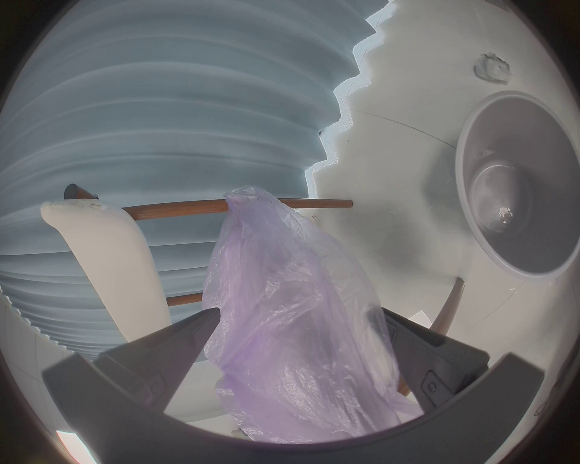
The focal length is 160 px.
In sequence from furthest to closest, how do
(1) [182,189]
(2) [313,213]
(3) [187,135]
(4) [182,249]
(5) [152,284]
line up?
1. (2) [313,213]
2. (4) [182,249]
3. (1) [182,189]
4. (3) [187,135]
5. (5) [152,284]

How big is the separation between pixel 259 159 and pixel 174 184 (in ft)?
1.13

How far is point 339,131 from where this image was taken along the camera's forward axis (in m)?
0.61

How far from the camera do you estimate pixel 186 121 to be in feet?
1.20

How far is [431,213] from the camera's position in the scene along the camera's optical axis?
0.34 metres

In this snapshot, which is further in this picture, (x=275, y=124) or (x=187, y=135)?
(x=275, y=124)

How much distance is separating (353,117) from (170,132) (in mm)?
679

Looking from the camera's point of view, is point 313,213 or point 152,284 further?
point 313,213

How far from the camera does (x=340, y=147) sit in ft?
2.03

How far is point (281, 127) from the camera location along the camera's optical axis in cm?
52.9

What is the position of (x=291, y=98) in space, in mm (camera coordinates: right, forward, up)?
(5, 447, 471)

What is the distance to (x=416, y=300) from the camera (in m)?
0.38

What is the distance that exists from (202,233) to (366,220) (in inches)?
25.53

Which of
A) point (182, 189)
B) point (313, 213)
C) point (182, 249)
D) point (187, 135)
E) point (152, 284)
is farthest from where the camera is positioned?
point (313, 213)

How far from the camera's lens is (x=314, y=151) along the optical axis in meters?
0.64

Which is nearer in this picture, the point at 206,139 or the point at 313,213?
the point at 206,139

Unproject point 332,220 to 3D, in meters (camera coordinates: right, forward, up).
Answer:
(0.194, 0.696, 0.052)

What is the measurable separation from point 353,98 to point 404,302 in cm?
81.4

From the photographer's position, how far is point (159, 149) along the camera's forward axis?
393mm

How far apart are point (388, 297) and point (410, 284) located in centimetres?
9.9

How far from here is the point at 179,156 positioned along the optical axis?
0.45m

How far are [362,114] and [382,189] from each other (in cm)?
32.3

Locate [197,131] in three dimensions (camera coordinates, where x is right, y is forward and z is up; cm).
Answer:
(-29.2, 39.6, 31.9)
